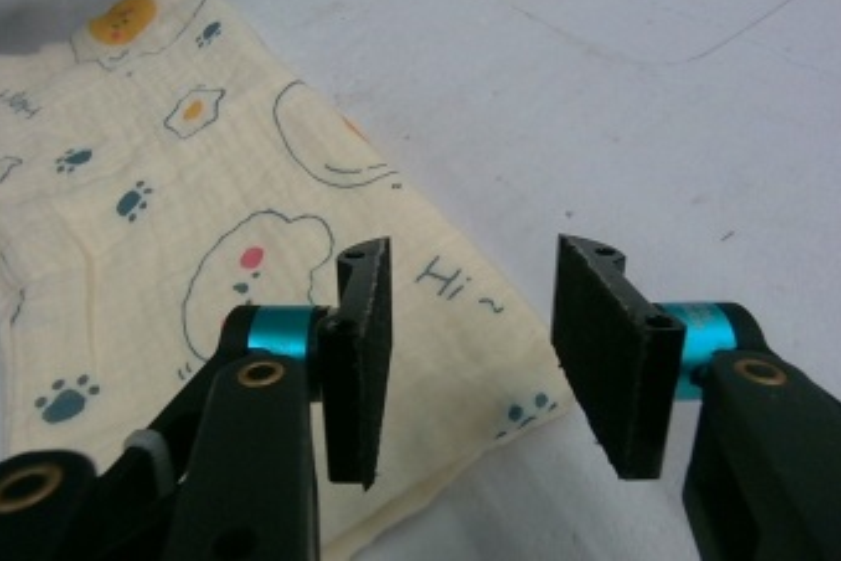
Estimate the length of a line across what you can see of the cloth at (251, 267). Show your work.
Real size ≈ 15.4 cm
Opposite edges: (0, 340), (436, 215)
Size in the image = √((436 - 0)² + (340 - 215)²) = 454 px
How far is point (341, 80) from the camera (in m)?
0.228
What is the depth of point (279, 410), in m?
0.060
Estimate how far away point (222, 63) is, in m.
0.253
